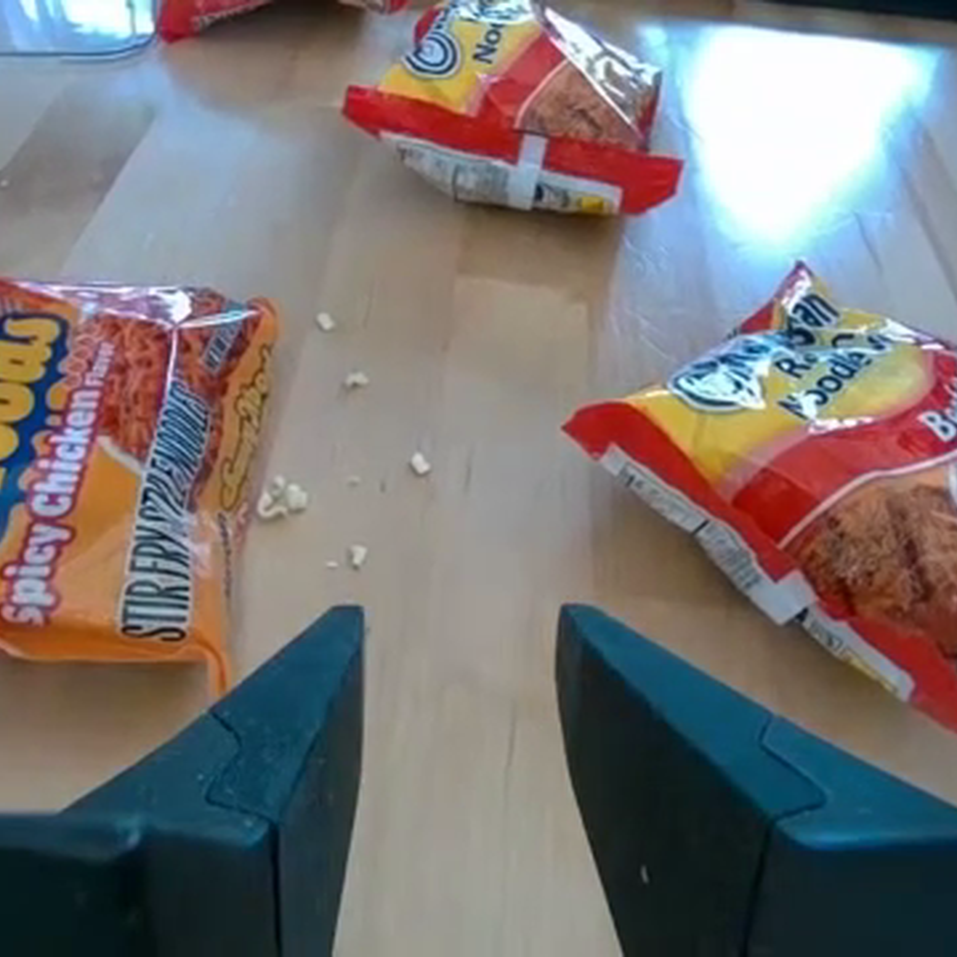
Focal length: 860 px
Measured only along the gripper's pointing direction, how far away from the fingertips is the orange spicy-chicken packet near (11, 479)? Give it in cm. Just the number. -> 8.5
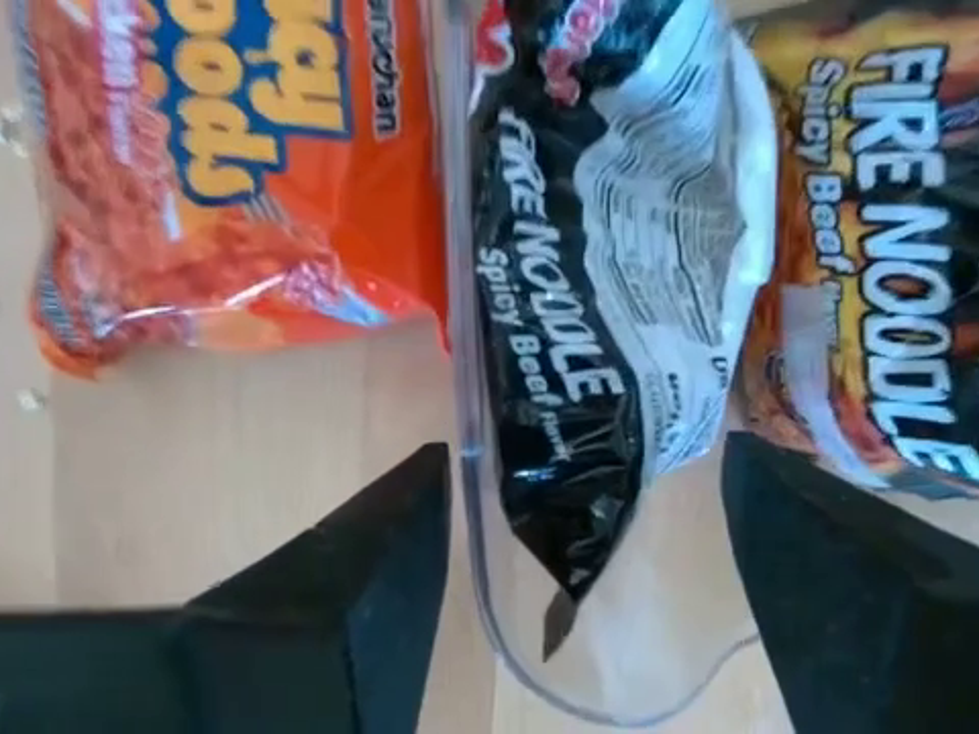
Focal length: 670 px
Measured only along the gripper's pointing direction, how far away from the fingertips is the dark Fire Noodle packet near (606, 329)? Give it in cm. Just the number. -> 3.3
